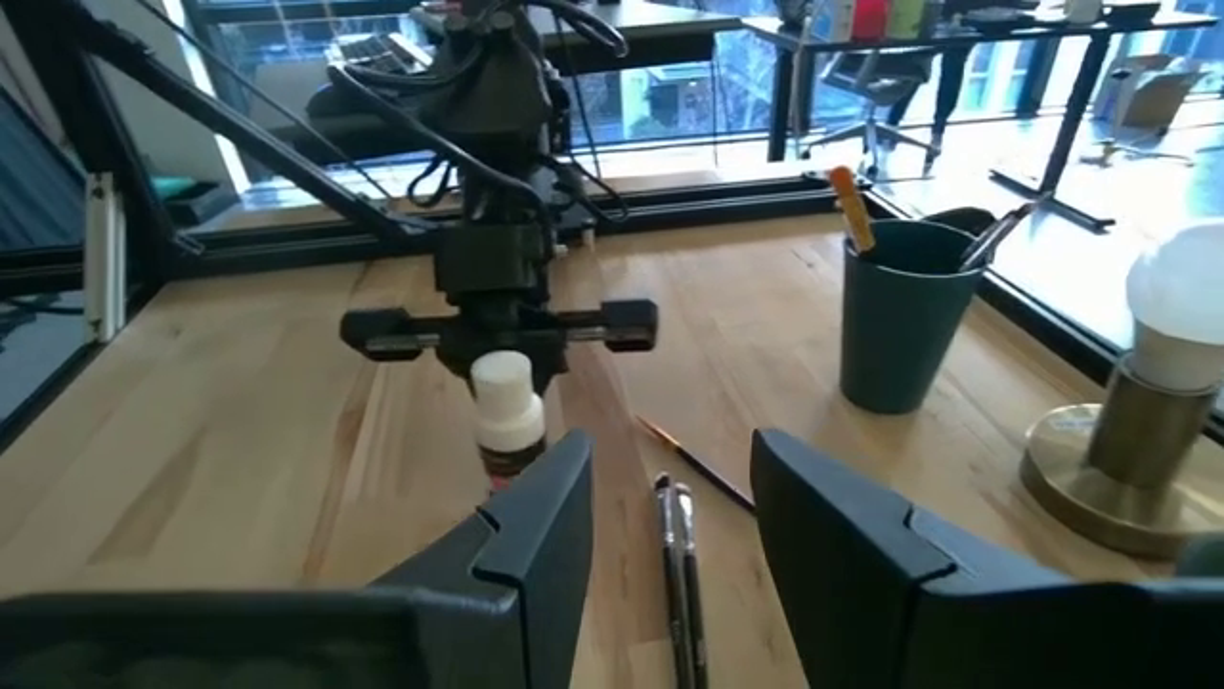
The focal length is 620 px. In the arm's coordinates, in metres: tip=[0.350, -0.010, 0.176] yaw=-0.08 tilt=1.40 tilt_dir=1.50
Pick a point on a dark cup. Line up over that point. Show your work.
Dark cup: pixel (907, 295)
Going straight down, the gripper lands: below the image
Gap right in the image ≈ 0.141 m
Gap up in the image ≈ 0.225 m
Image right, in the arm's axes = (cos(yaw), sin(yaw)) = (cos(-0.08), sin(-0.08)) = (0.997, -0.080)
Image up, in the arm's axes = (-sin(yaw), cos(yaw)) = (0.080, 0.997)
Move = gap right * image right + gap up * image up = 0.141 * (0.997, -0.080) + 0.225 * (0.080, 0.997) = (0.159, 0.213) m
Goal = tip + move = (0.350, -0.010) + (0.159, 0.213) = (0.509, 0.203) m
Length of the move = sqrt(0.159^2 + 0.213^2) = 0.266 m
Lined up before the move (within 0.02 m)? 0.266 >= 0.02, so no
